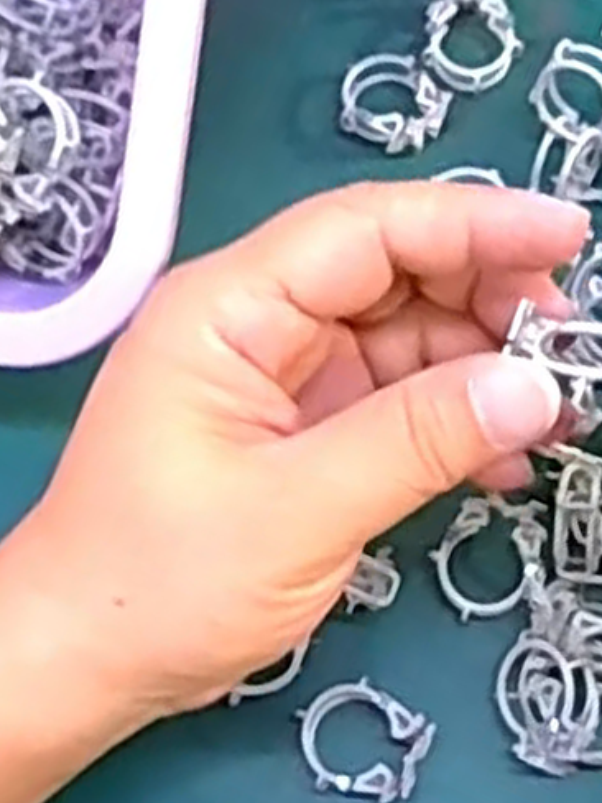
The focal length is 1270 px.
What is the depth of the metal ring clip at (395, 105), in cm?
35.4
